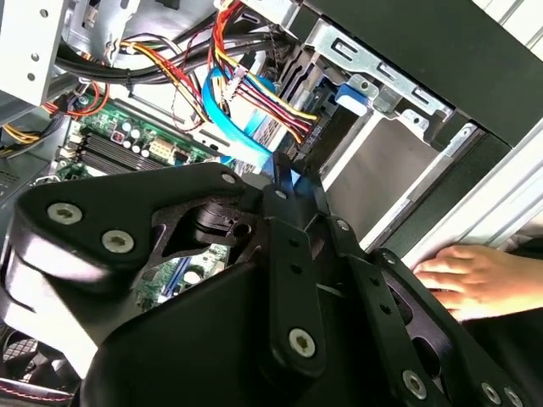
> Point column 218, row 206 and point column 282, row 13: which is further from the camera?
Point column 282, row 13
> Point column 125, row 262 and point column 97, row 30: which is further from the camera?
Point column 97, row 30
> Point column 503, row 178 and point column 186, row 108: which is further from the camera?
Point column 503, row 178
> How far off is point column 486, row 252 from whoever took this picture? Roughly is fine.
416mm
